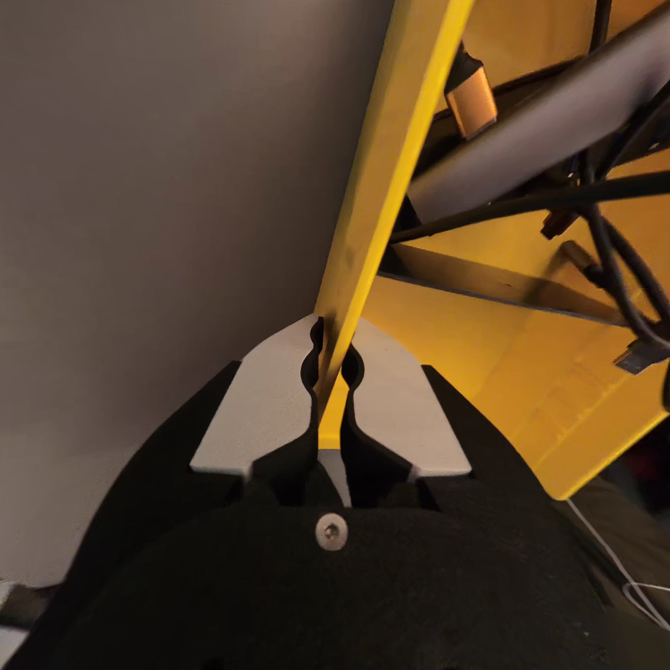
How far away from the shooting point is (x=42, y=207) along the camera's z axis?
143 millimetres

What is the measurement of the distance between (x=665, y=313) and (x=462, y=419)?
13.2 centimetres

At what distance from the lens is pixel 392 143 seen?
84 millimetres

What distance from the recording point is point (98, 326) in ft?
0.594

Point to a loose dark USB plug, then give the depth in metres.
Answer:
(634, 357), 0.146 metres

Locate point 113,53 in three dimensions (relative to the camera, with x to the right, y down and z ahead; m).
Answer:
(-0.095, -0.120, 0.120)

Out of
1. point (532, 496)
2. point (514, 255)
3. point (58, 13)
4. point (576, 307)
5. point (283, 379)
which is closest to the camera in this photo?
point (532, 496)

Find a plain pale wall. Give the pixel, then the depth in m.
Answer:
(145,181), 0.146 m

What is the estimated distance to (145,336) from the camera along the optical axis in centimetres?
19.1

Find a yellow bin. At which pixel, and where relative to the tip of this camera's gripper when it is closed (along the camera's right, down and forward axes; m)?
[399, 145], offset (0.019, -0.044, -0.067)

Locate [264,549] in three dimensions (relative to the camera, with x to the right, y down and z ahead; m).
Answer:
(-0.012, 0.036, 0.047)

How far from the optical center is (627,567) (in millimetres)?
346

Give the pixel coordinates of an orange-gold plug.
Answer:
[471, 105]

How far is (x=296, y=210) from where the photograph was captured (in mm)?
167

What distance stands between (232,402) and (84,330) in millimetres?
168

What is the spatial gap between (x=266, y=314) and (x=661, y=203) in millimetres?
245

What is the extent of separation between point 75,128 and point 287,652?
202mm

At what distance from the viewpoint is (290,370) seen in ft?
0.300

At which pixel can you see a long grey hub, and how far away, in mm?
(543, 119), 101 mm

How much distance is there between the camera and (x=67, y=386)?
7.84 inches

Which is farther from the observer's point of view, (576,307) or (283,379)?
(576,307)

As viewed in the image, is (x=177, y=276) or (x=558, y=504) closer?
(x=177, y=276)
